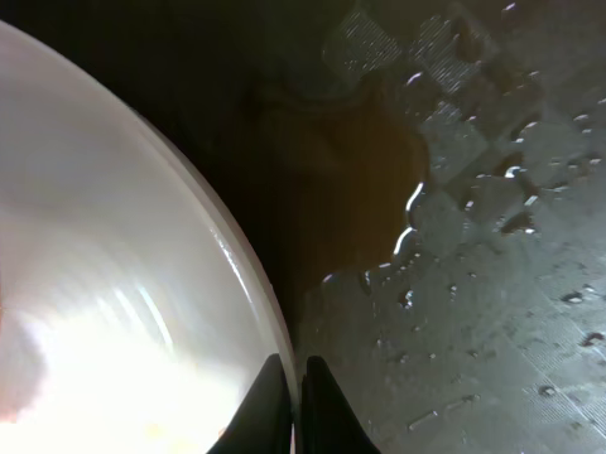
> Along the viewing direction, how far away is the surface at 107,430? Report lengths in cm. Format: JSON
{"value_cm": 11.9}
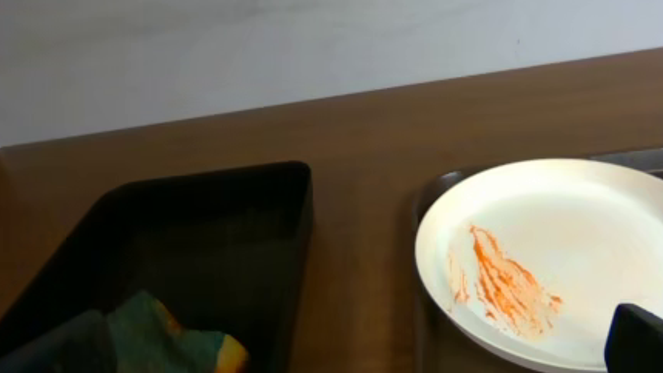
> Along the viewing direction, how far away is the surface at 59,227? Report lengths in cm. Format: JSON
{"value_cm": 49.8}
